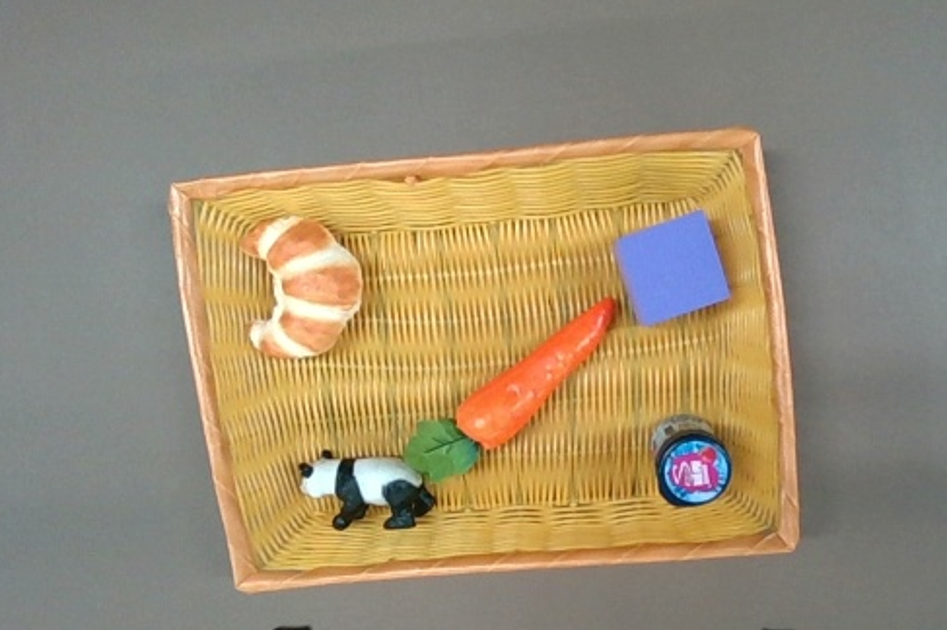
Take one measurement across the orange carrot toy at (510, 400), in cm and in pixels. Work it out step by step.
Physical size ≈ 16.1 cm
Endpoints: (414, 466), (604, 337)
Size in pixels = √((604 − 414)² + (466 − 337)²) = 230 px
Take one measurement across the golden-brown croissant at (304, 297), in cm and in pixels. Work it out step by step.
Physical size ≈ 9.6 cm
Endpoints: (298, 217), (310, 356)
Size in pixels = √((310 − 298)² + (356 − 217)²) = 140 px
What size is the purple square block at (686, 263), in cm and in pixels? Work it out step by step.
Physical size ≈ 6.3 cm
Endpoints: (626, 283), (719, 253)
Size in pixels = √((719 − 626)² + (283 − 253)²) = 98 px
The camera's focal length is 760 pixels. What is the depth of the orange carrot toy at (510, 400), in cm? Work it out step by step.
Distance = focal length × physical size / size in pixels = 760 × 16.1 / 230 = 53.2 cm
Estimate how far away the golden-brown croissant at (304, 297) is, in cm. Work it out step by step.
Distance = focal length × physical size / size in pixels = 760 × 9.6 / 140 = 52.1 cm
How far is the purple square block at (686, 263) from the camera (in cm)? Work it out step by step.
Distance = focal length × physical size / size in pixels = 760 × 6.3 / 98 = 48.9 cm
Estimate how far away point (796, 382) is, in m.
0.563
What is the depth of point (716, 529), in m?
0.529
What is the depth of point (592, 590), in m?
0.582
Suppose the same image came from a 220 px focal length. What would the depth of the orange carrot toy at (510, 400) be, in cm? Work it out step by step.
Distance = focal length × physical size / size in pixels = 220 × 16.1 / 230 = 15.4 cm
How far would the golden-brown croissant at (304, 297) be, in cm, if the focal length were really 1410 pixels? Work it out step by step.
Distance = focal length × physical size / size in pixels = 1410 × 9.6 / 140 = 96.7 cm
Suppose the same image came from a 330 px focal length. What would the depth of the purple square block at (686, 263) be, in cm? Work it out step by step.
Distance = focal length × physical size / size in pixels = 330 × 6.3 / 98 = 21.2 cm
